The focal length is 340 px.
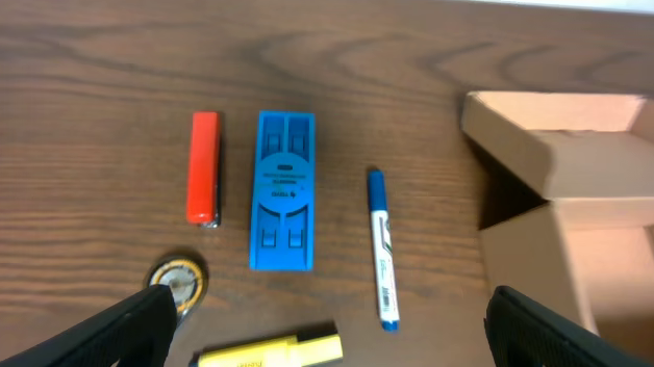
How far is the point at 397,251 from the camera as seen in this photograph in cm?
30.9

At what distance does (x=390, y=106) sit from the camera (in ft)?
1.172

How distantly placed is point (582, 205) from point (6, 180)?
18.36 inches

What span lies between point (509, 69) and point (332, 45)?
210 millimetres

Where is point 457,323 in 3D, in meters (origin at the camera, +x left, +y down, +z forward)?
(-0.115, 0.123, 0.294)

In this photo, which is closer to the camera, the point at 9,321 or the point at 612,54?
the point at 9,321

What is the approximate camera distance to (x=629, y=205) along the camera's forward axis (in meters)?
0.255

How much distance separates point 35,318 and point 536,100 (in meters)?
0.482

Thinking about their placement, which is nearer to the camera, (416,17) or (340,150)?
(340,150)

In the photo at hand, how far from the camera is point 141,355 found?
8.2 centimetres

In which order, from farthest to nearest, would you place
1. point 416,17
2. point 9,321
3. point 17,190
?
1. point 416,17
2. point 17,190
3. point 9,321

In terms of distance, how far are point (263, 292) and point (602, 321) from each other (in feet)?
1.025

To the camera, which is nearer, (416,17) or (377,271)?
(377,271)

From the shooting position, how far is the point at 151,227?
290mm

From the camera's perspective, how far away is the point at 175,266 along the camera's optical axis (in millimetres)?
274

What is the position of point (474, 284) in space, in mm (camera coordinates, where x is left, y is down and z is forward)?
(-135, 93, 307)

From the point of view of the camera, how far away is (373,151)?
338 millimetres

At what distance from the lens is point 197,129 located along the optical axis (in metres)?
0.289

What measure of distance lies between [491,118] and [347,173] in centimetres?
13.9

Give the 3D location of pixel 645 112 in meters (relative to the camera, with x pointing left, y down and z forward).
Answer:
(-0.335, -0.075, 0.351)

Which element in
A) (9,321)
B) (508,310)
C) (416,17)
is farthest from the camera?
(416,17)

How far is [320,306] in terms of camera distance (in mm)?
286

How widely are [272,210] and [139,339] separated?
0.662 feet
